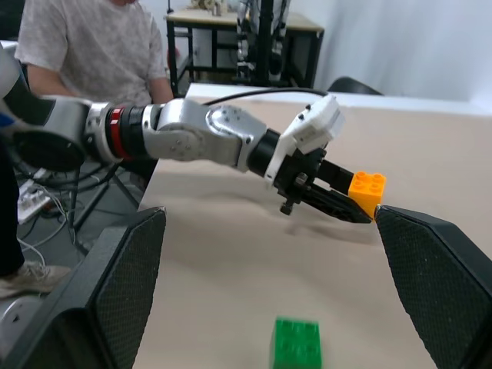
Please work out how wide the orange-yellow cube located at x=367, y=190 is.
My estimate is 3.5 centimeters.
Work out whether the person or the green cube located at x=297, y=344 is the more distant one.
the person
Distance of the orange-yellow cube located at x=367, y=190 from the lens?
That's 32.1 centimeters.
